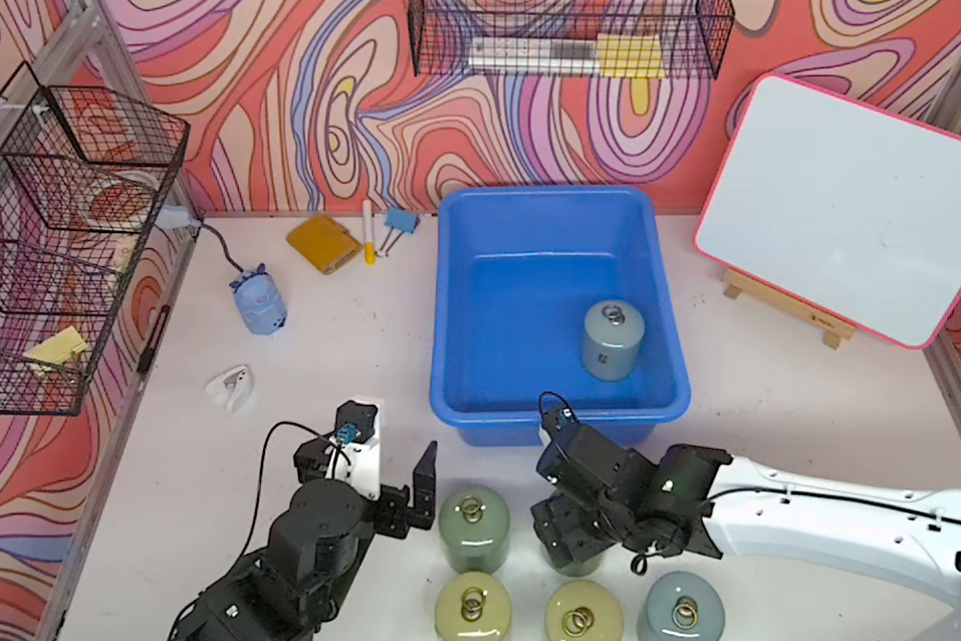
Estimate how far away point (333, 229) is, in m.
1.192
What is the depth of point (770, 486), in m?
0.547
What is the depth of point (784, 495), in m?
0.533
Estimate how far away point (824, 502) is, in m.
0.517
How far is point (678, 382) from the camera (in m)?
0.881
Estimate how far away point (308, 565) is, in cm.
56.6
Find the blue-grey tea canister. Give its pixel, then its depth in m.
(682, 615), 0.740 m
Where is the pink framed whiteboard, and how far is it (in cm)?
(883, 240), 97.4 cm
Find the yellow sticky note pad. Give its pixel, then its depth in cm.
(321, 239), 118.1 cm
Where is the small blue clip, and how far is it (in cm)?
(403, 222), 121.2 cm
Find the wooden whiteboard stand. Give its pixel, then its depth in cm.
(836, 335), 102.6 cm
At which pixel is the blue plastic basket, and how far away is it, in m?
(516, 274), 1.176 m
